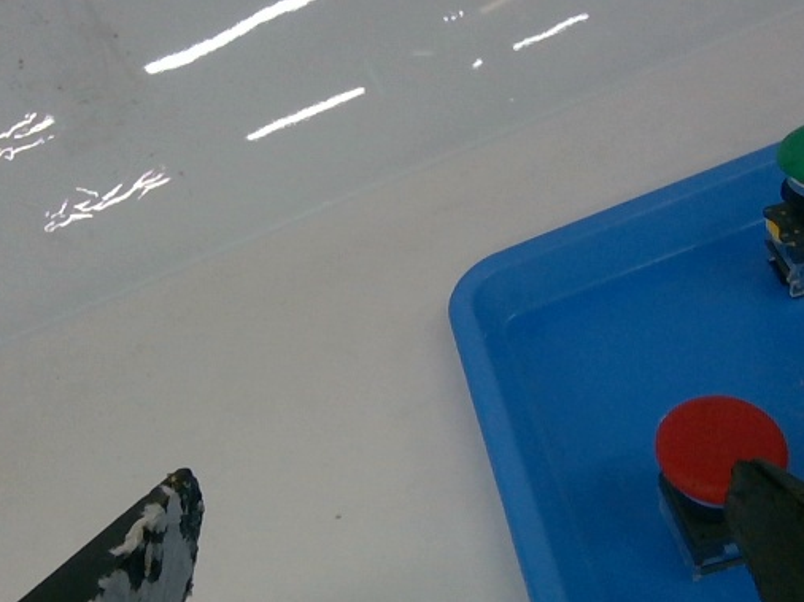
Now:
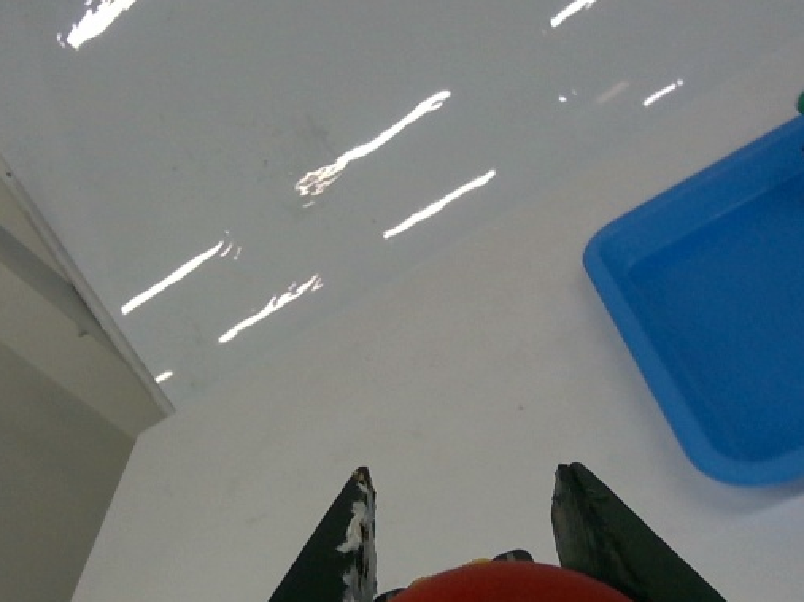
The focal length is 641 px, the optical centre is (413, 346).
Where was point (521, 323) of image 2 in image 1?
[357, 370]
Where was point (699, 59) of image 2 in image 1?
[626, 32]
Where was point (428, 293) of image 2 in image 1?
[243, 286]
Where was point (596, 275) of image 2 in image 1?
[463, 330]
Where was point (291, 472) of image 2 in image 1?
[12, 539]
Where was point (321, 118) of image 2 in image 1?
[108, 9]
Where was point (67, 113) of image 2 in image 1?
out of view
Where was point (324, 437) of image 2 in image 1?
[69, 489]
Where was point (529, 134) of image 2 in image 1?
[402, 89]
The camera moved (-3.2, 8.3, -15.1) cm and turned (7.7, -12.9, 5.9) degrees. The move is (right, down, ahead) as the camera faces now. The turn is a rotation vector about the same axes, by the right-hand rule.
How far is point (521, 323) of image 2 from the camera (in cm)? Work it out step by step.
Match in image 1: (357, 370)
Lens distortion: small
Corrected for the turn = (357, 370) rotated by (-7.7, 12.9, -5.9) degrees = (510, 456)
Disparity in y = 456 - 323 = 133 px
Pixels from centre = 456 - 346 = 110 px
Depth = (focal length * move down - pixels from centre * move ahead) / disparity = (641 * 8.3 - 110 * (-15.1)) / 133 = (5320.3 - (-1661)) / 133 = 6981.3 / 133 = 52.5 cm
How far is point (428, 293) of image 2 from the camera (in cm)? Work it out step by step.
Match in image 1: (243, 286)
Lens distortion: small
Corrected for the turn = (243, 286) rotated by (-7.7, 12.9, -5.9) degrees = (391, 383)
Disparity in y = 383 - 293 = 90 px
Pixels from centre = 383 - 346 = 37 px
Depth = (focal length * move down - pixels from centre * move ahead) / disparity = (641 * 8.3 - 37 * (-15.1)) / 90 = (5320.3 - (-558.7)) / 90 = 5879 / 90 = 65.3 cm
